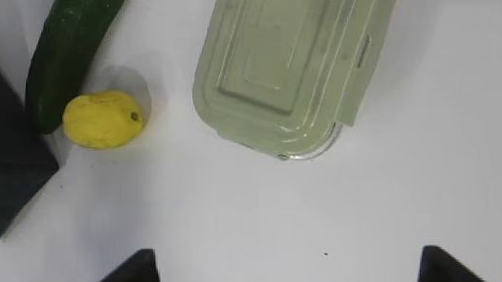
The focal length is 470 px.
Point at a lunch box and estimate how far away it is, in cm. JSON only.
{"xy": [294, 56], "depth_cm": 26.9}
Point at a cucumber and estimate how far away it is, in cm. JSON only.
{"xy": [76, 39], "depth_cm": 38.0}
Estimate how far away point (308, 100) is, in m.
0.27
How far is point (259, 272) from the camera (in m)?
0.35
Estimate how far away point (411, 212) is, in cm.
30.1
